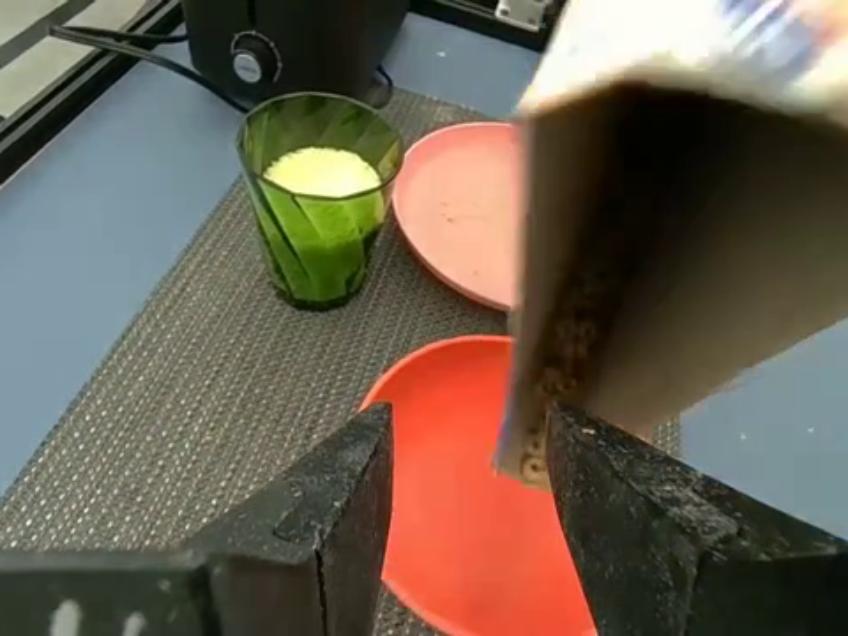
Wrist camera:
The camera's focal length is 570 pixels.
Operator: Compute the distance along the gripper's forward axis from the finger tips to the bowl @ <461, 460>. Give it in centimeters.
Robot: About 17.9 cm along the axis.
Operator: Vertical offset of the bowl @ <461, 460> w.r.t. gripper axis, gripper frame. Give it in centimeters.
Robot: Nudge it 12.6 cm down.
